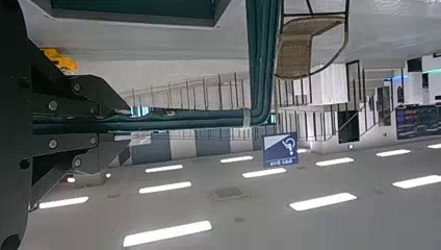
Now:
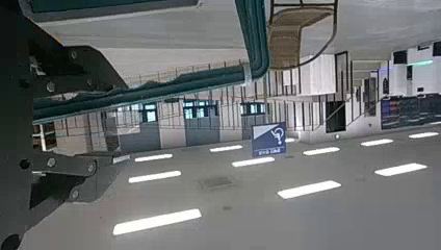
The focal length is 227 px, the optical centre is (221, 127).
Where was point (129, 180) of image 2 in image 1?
[140, 191]
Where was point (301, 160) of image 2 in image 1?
[313, 171]
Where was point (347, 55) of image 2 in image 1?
[359, 64]
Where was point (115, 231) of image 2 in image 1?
[126, 243]
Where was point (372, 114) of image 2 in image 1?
[387, 123]
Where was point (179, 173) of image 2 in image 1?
[189, 184]
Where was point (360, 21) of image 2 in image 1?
[371, 29]
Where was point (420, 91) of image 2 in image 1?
[438, 99]
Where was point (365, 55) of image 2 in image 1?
[378, 64]
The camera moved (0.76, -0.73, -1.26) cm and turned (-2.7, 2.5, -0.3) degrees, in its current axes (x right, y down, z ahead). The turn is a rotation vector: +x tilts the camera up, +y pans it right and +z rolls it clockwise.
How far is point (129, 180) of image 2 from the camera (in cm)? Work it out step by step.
Match in image 1: (140, 191)
Lens distortion: small
Corrected for the turn = (140, 191) rotated by (2.7, -2.5, 0.3) degrees = (129, 180)
Parallax in x = 129 - 129 = 0 px, too small to triangulate
Estimated depth ≈ 537.9 cm
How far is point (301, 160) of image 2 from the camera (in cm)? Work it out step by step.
Match in image 1: (313, 171)
Lens distortion: small
Corrected for the turn = (313, 171) rotated by (2.7, -2.5, 0.3) degrees = (301, 160)
Parallax in x = 301 - 301 = 0 px, too small to triangulate
Estimated depth ≈ 568.8 cm
